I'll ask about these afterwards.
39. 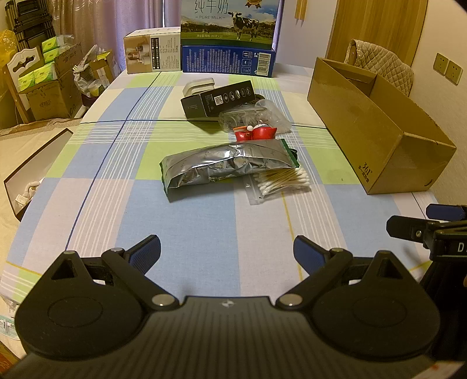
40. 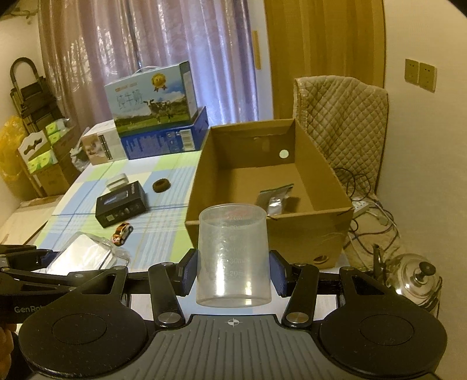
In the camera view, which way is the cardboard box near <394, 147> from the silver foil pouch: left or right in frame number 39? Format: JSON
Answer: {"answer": "right"}
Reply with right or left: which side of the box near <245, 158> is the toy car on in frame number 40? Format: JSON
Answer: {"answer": "left"}
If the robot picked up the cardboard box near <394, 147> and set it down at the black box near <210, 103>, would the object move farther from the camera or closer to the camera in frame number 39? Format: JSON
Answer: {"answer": "farther"}
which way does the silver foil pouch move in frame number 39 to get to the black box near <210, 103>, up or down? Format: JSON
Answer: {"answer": "up"}
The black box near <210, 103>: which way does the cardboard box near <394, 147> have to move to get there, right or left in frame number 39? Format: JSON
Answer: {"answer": "left"}
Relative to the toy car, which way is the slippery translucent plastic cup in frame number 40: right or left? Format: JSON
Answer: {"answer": "right"}
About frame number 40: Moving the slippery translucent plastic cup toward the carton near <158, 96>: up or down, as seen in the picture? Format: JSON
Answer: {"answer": "up"}
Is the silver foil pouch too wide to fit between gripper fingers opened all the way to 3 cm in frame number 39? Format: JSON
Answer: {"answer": true}
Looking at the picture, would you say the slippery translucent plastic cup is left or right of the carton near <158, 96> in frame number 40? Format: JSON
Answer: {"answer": "right"}
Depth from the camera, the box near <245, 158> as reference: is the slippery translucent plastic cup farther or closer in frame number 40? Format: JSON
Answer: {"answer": "closer"}
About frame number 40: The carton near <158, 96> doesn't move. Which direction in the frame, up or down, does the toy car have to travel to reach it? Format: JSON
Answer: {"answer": "up"}
